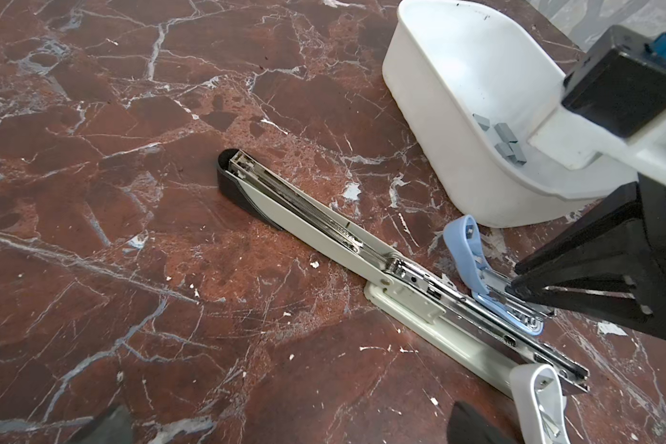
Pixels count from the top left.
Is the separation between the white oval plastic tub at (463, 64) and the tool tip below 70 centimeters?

Yes

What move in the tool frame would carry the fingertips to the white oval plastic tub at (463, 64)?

Right 21.9 centimeters; up 8.7 centimeters; forward 37.5 centimeters

